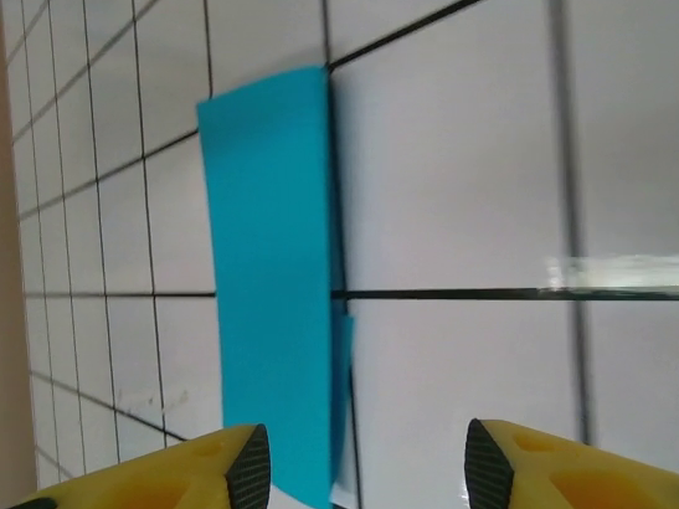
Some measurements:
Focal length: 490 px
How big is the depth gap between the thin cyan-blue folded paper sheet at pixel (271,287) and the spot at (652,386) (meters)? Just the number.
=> 0.113
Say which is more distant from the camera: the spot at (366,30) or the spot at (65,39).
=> spot at (65,39)
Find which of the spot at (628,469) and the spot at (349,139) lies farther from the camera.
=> spot at (349,139)
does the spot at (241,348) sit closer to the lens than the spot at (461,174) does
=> no
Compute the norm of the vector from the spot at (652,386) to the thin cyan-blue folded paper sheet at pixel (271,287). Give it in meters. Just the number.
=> 0.165
